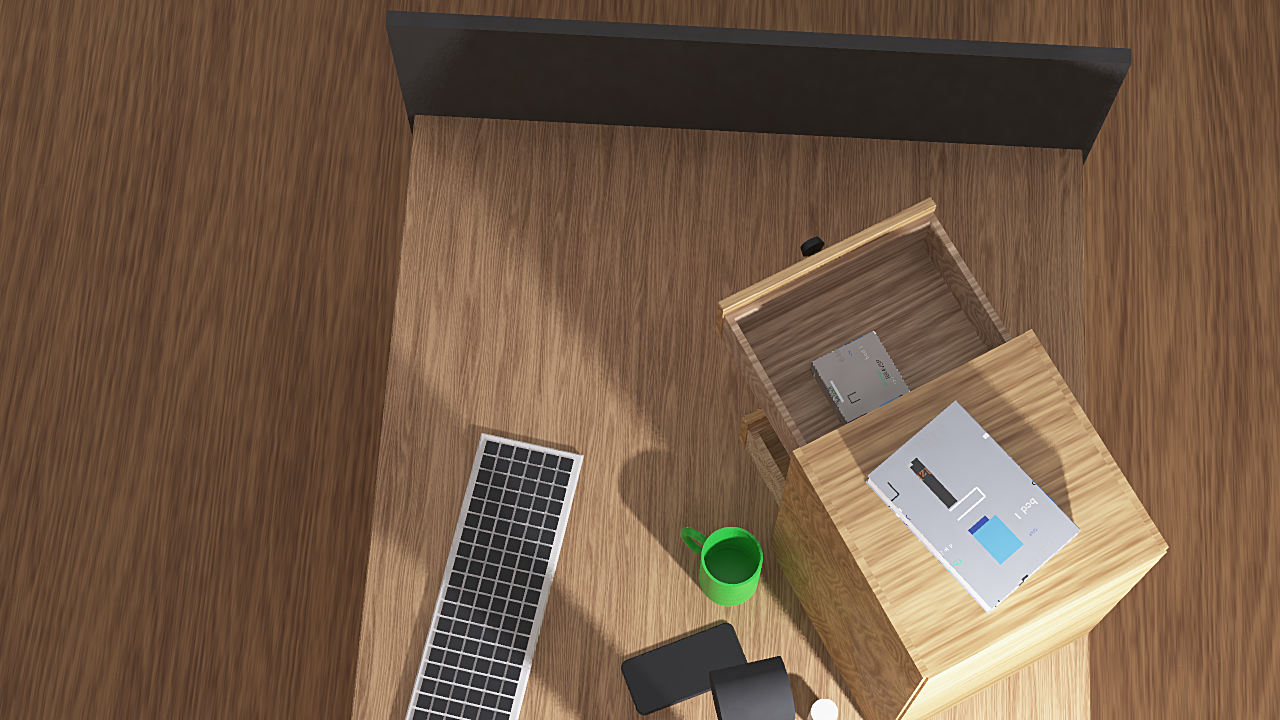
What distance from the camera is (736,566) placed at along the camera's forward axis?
252.4cm

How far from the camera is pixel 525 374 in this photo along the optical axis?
261.2 centimetres

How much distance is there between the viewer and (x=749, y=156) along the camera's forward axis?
2.71m

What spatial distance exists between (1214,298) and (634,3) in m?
1.08

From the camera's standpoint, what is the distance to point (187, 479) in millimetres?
3230

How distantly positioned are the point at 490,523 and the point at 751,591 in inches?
12.95

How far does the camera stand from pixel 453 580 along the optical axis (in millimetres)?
2506

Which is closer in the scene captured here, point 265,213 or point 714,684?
point 714,684

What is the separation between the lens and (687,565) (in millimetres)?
2529

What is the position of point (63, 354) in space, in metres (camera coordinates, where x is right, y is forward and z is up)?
(-0.919, 3.299, 0.009)

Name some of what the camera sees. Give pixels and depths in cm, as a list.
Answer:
- box (858, 378): 225.3 cm
- book (972, 506): 210.9 cm

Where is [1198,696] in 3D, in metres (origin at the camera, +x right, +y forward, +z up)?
(0.840, 3.114, -0.506)

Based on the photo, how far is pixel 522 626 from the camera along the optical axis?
2.49 metres

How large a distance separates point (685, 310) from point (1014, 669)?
1.997 feet

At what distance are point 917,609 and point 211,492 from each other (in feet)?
4.83

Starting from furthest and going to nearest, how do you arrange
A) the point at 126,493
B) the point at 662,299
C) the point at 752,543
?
the point at 126,493 → the point at 662,299 → the point at 752,543

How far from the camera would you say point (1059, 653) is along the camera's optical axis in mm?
2492

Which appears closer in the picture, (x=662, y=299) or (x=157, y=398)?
(x=662, y=299)
